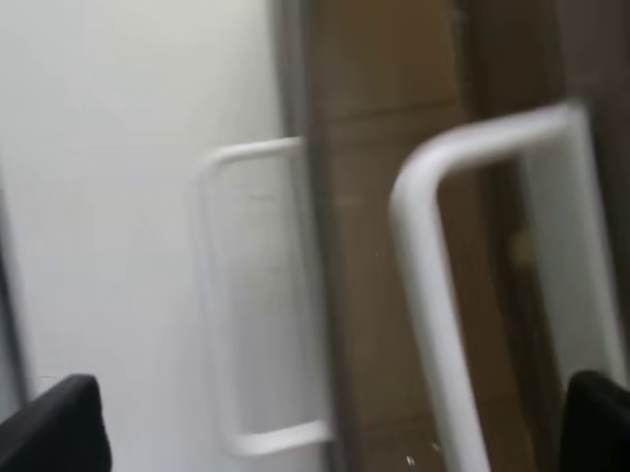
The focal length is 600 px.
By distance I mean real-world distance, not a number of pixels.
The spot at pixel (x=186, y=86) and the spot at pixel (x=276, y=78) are 3.7 centimetres apart.
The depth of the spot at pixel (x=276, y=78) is 24.9 centimetres.
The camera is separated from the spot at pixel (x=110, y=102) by 24.7 centimetres.
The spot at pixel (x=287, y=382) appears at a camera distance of 26.4 centimetres.
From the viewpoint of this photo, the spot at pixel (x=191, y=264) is 25.6 centimetres away.
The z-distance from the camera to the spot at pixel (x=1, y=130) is 24.5 centimetres.
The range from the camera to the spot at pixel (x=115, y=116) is 24.8 centimetres.
